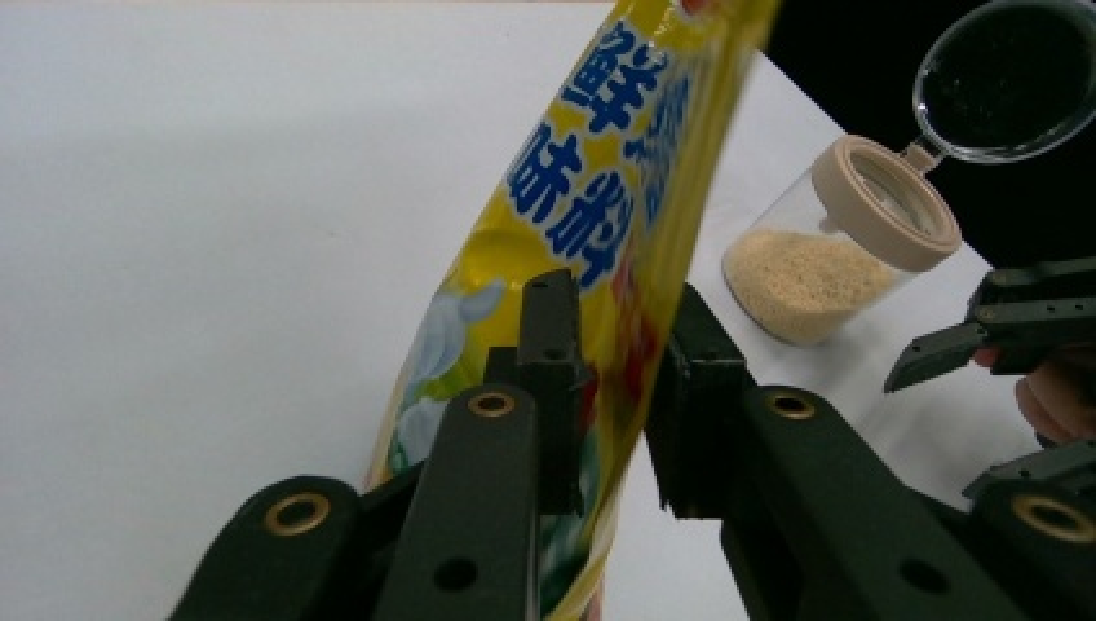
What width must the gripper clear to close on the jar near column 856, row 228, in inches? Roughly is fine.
~3 inches.

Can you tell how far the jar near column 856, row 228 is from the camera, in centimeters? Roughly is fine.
~27 centimeters.

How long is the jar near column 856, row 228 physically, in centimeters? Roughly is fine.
~12 centimeters.

